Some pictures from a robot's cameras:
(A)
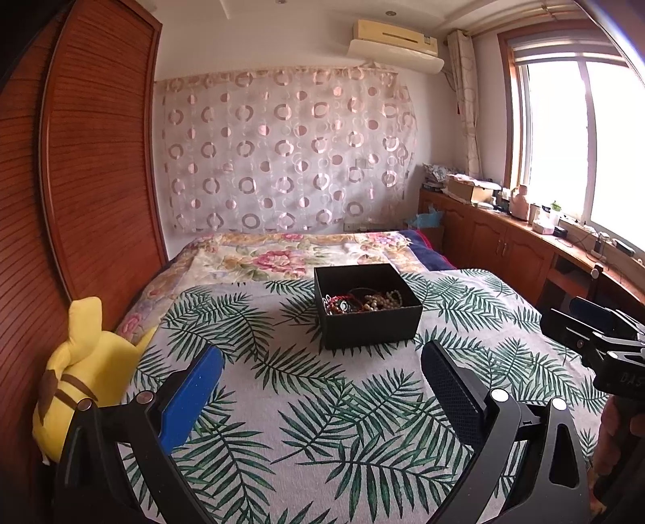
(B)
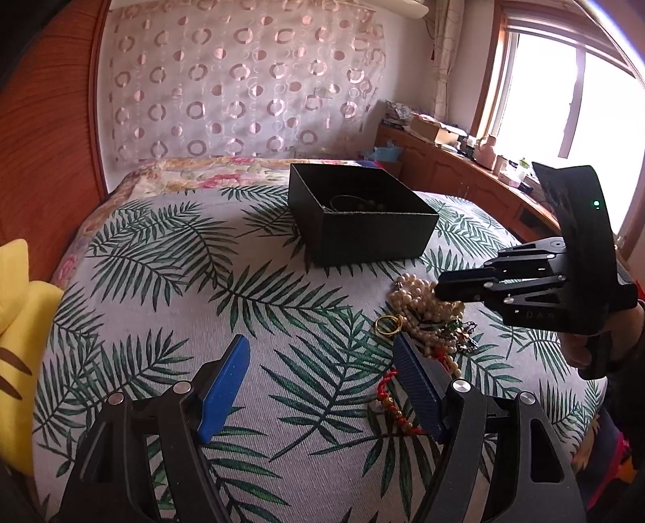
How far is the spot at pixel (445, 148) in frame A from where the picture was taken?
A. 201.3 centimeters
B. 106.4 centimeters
A.
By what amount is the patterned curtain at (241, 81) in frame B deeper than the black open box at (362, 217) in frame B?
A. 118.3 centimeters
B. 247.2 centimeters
A.
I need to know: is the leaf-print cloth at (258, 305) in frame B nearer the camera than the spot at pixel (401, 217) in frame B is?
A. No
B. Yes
B.
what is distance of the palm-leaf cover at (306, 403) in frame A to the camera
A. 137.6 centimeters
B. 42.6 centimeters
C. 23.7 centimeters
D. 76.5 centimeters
C.
